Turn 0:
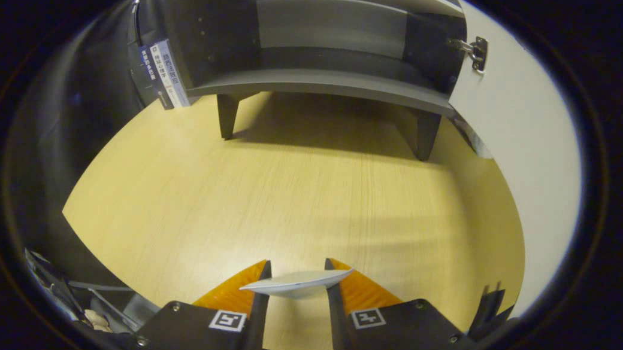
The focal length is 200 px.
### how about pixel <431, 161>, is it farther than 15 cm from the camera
yep

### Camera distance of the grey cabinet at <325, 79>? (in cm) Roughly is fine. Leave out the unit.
20

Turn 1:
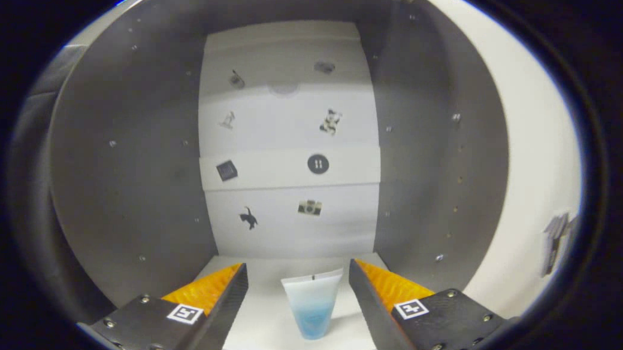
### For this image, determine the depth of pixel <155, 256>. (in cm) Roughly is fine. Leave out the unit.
18

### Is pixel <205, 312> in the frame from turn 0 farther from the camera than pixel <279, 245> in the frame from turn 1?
nope

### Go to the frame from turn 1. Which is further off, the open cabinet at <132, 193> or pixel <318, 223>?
pixel <318, 223>

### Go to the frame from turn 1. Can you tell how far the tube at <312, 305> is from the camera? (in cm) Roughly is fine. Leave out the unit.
14

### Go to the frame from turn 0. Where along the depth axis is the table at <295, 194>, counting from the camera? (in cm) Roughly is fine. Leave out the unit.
24

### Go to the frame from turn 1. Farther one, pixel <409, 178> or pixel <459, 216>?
pixel <409, 178>

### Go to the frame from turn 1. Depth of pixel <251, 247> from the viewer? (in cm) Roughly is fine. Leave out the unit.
37

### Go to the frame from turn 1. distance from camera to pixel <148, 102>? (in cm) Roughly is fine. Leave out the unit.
19

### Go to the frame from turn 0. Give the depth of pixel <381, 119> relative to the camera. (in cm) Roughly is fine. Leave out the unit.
34

